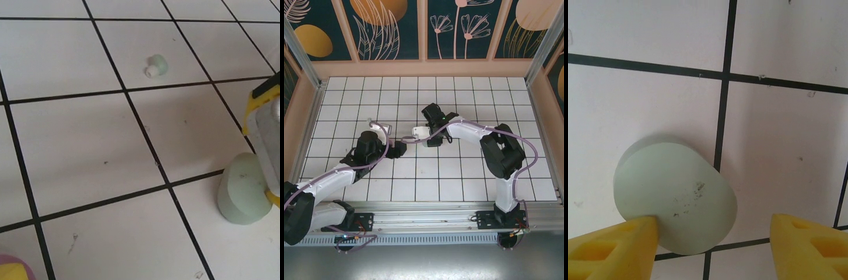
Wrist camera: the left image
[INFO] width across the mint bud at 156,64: 2.4 cm
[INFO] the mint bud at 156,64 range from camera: 29.9 cm
